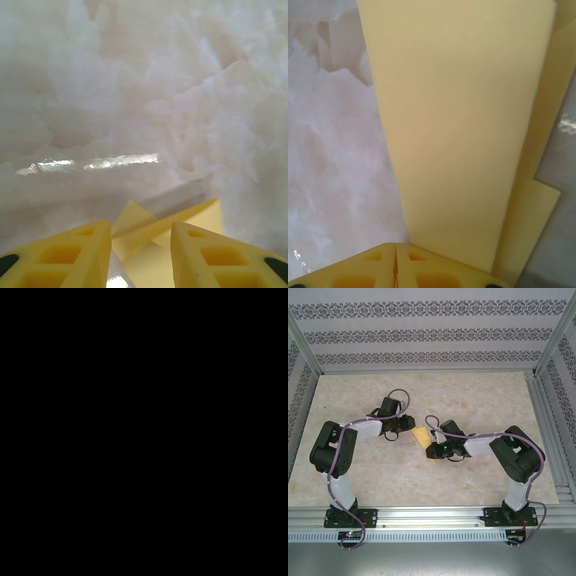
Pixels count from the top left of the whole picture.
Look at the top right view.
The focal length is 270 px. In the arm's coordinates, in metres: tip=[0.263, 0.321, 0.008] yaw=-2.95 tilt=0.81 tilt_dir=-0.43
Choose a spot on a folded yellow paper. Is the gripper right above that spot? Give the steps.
Folded yellow paper: pixel (458, 110)
Spot straight below the gripper: (404, 253)
Error right in the picture ≈ 0.025 m
Error up in the picture ≈ 0.047 m
Picture right, in the arm's axes = (cos(yaw), sin(yaw)) = (cos(-2.95), sin(-2.95)) = (-0.982, -0.190)
Picture up, in the arm's axes = (-sin(yaw), cos(yaw)) = (0.190, -0.982)
Move = error right * picture right + error up * picture up = 0.025 * (-0.982, -0.190) + 0.047 * (0.190, -0.982) = (-0.016, -0.051) m
New position = tip + move = (0.263, 0.321) + (-0.016, -0.051) = (0.247, 0.270) m
Length of the move = sqrt((-0.016)^2 + (-0.051)^2) = 0.053 m
Lined up (within 0.02 m)? 0.053 >= 0.02, so no
